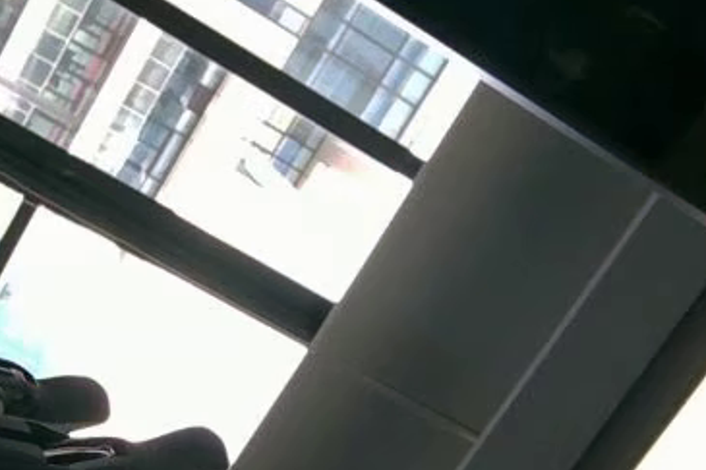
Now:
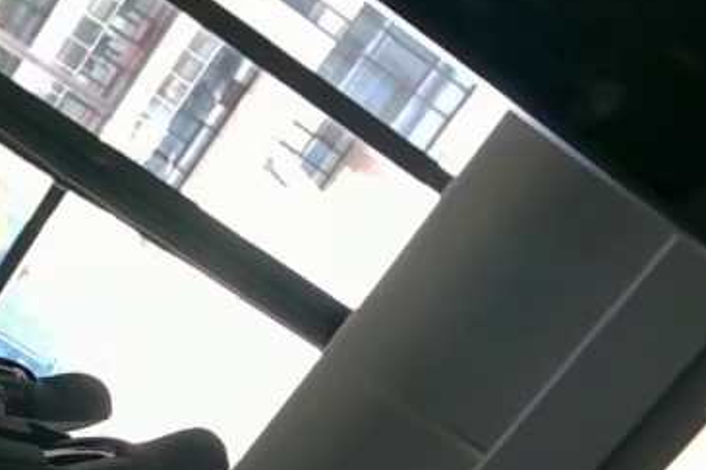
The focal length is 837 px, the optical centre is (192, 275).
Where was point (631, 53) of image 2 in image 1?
[596, 10]
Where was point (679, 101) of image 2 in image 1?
[649, 56]
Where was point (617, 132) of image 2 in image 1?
[589, 93]
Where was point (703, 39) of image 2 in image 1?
out of view
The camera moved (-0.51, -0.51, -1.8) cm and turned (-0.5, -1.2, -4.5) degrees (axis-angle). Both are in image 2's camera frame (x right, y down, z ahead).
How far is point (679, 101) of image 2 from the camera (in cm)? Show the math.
In image 1: (649, 56)
Lens distortion: small
Without the rotation = (649, 56) rotated by (0.5, 1.2, 4.5) degrees = (689, 83)
Parallax in y = 83 - 101 = -18 px
Pixels from centre = 83 - 275 = -192 px
Depth = (focal length · move down - pixels from centre · move ahead) / parallax = (837 · (-0.51) - (-192) · (-1.8)) / (-18) = (-426.87 - 345.6) / (-18) = -772.47 / (-18) = 42.9 cm
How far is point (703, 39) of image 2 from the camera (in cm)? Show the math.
In image 1: out of view, so can't triangulate
Depth by eye ≈ 40.8 cm
